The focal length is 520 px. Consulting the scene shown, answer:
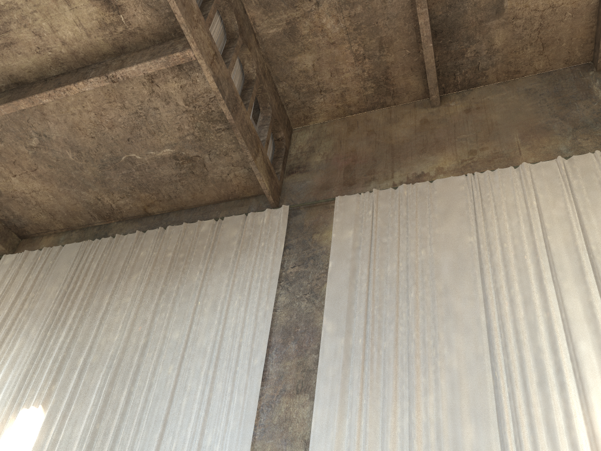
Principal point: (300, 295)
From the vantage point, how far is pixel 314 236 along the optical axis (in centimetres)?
1001

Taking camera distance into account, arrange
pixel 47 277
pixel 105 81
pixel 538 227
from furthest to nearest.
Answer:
pixel 47 277, pixel 105 81, pixel 538 227

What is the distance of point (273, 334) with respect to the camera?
8901 mm

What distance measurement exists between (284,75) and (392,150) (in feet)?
9.67

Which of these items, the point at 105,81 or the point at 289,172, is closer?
the point at 105,81

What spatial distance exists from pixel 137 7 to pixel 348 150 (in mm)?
4948

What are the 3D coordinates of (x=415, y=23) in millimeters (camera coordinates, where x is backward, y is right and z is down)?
(-10187, 2278, -5359)

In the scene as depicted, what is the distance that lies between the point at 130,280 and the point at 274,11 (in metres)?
6.17

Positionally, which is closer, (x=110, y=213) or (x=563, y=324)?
(x=563, y=324)

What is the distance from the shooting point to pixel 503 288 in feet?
25.6

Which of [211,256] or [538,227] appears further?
[211,256]

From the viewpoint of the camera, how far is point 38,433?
901cm

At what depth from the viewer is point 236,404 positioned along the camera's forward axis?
8.08m

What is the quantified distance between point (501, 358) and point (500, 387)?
0.51m

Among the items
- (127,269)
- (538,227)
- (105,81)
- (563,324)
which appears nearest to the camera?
(563,324)

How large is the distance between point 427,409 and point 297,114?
7.93 metres

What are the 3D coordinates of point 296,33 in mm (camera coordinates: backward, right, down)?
(-10587, -90, -5377)

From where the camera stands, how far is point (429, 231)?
897cm

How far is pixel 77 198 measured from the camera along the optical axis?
12003 mm

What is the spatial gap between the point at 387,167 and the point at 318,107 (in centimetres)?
260

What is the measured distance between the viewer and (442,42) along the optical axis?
34.2 ft

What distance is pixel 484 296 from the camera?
7.86 metres

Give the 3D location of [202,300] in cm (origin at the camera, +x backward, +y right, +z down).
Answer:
(-969, -184, 10)
